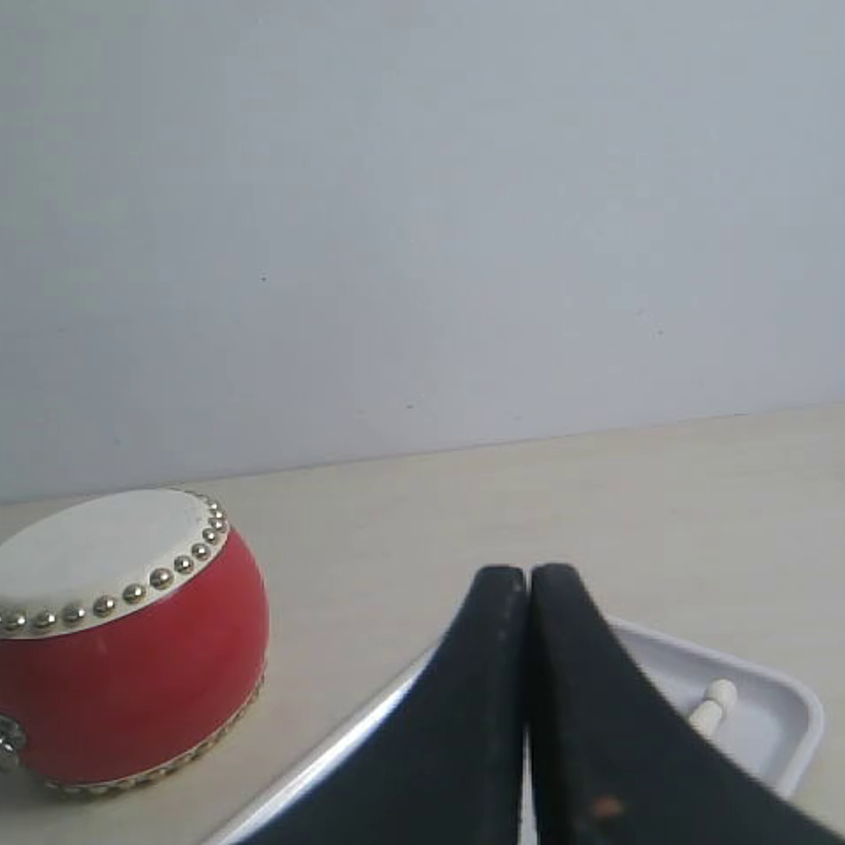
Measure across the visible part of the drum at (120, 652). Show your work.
Physical span ≈ 14.1 cm
Endpoints: (76, 507), (158, 778)
Span in the image = √((158 − 76)² + (778 − 507)²) = 283 px
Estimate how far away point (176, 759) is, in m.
0.414
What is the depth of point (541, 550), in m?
0.551
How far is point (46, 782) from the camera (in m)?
0.411
